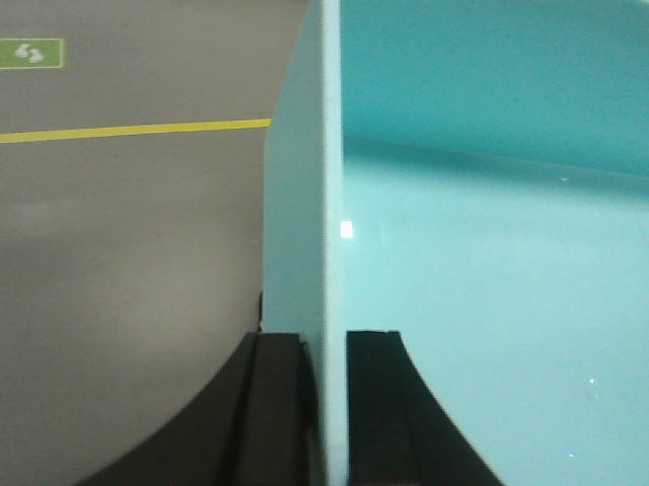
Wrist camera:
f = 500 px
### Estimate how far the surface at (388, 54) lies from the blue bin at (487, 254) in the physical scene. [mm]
roughly 105 millimeters

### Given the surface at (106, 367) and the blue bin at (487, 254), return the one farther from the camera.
the surface at (106, 367)

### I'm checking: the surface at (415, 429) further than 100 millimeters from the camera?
no

